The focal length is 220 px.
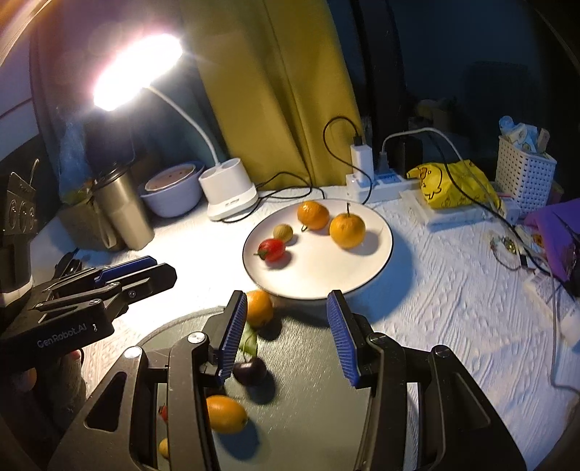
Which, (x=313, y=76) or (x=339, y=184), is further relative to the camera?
(x=339, y=184)

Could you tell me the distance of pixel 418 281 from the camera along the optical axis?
0.21 m

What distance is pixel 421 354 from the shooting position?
65 mm

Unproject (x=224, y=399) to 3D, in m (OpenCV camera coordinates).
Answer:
(-0.048, 0.123, 0.133)

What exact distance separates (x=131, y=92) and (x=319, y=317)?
0.39m

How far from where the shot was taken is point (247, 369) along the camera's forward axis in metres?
0.15

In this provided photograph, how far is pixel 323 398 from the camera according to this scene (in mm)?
141

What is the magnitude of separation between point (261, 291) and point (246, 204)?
0.22 m

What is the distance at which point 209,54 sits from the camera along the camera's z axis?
0.859 ft

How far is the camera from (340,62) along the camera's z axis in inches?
9.49

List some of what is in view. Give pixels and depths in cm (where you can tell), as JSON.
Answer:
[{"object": "yellow bag", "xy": [445, 194], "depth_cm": 23.9}, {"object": "kumquat", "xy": [226, 414], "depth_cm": 11.8}, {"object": "white basket", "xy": [526, 174]}, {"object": "small brownish fruit", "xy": [283, 232], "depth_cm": 28.9}, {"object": "dark round tray", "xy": [312, 380], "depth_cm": 15.5}, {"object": "white desk lamp", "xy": [228, 199], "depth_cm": 42.1}]

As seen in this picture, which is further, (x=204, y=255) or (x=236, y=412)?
(x=204, y=255)

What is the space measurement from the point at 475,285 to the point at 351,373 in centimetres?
21.4

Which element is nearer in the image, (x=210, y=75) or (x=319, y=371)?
(x=319, y=371)

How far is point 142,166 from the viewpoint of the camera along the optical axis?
431mm

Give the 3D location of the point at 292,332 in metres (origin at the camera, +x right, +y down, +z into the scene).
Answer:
(0.005, 0.089, 0.197)

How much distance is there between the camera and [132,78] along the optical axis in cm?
19.0

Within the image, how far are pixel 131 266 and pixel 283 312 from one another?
5.95 inches
